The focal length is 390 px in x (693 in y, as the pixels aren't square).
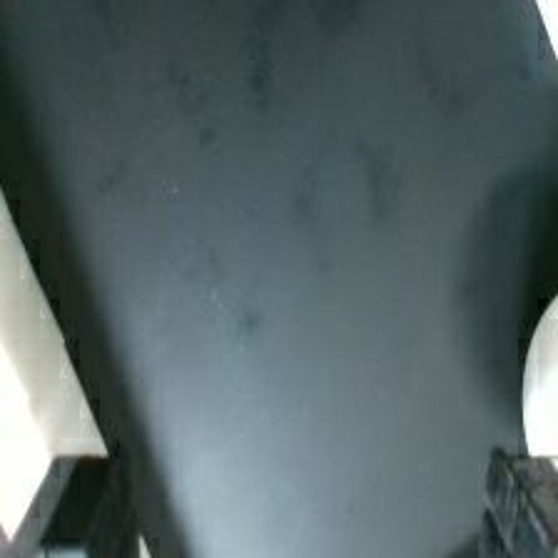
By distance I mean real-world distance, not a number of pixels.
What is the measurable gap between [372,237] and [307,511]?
0.244 feet

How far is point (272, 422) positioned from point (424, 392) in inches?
2.62

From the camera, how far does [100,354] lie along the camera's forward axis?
0.155 meters

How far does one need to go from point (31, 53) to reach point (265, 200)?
0.280 feet

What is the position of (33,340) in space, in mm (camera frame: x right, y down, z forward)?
(-86, 13, 137)

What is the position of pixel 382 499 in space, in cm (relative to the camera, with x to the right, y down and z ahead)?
(4.5, 5.7, 17.9)

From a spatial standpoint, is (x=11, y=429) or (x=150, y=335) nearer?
(x=11, y=429)

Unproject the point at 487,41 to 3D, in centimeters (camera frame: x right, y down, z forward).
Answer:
(7.7, -5.0, 15.0)

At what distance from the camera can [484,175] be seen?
0.158m

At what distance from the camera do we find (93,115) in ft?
0.460

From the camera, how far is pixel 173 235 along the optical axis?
0.492 ft

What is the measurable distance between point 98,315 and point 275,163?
0.248ft

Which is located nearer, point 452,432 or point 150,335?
point 150,335

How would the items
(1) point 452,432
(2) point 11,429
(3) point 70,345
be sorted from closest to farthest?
(2) point 11,429 < (3) point 70,345 < (1) point 452,432

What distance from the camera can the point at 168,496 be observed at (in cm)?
16.8

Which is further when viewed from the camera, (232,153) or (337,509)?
(337,509)

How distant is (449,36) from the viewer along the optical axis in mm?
148

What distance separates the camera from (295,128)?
0.148 meters

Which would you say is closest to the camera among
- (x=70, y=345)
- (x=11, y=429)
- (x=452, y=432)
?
(x=11, y=429)

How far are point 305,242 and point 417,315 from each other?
0.051m

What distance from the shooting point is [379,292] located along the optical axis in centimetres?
16.2

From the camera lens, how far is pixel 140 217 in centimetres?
14.8

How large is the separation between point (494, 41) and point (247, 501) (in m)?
0.144
